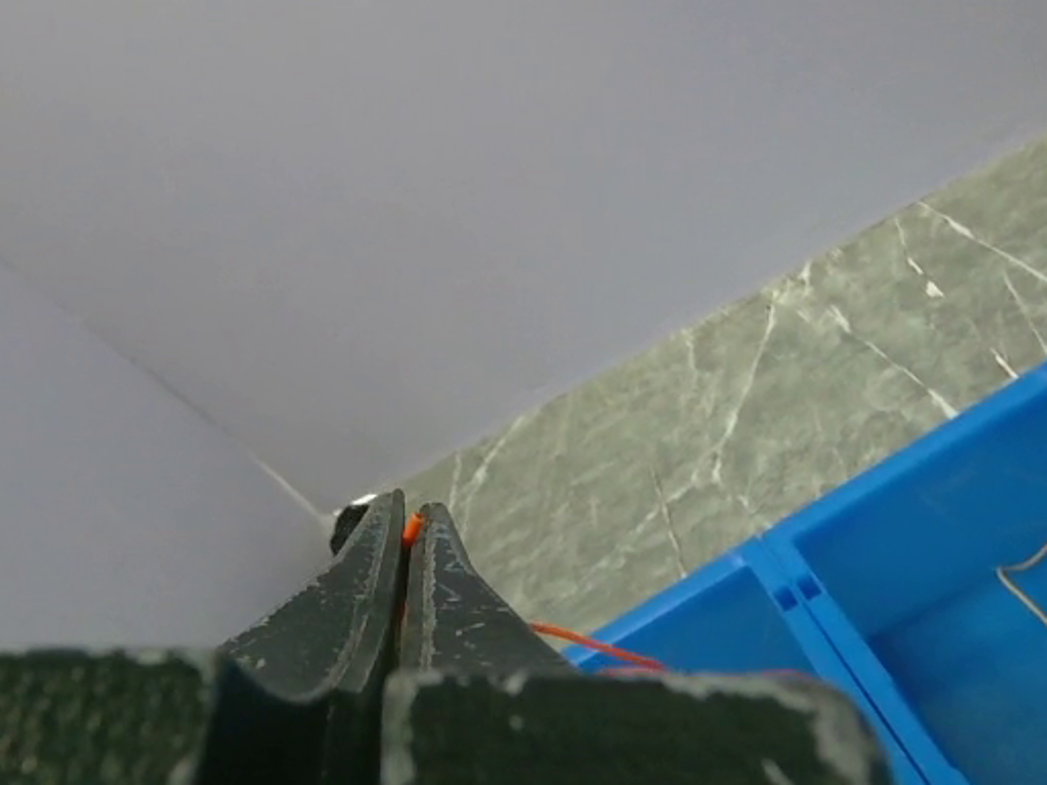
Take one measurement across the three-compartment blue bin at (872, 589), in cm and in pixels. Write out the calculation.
Physical span ≈ 20.1 cm
Edge pixels: (622, 618), (1035, 618)
Span in the image = 1035 - 622 = 413 px
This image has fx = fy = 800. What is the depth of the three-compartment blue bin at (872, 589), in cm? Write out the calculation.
Distance from the camera = focal length * physical span / span in the image = 800 * 20.1 / 413 = 38.9 cm
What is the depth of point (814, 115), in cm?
55.2
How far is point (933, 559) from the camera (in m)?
0.391
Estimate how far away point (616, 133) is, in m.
0.558
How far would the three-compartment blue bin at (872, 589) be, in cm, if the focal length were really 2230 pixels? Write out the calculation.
Distance from the camera = focal length * physical span / span in the image = 2230 * 20.1 / 413 = 108.5 cm
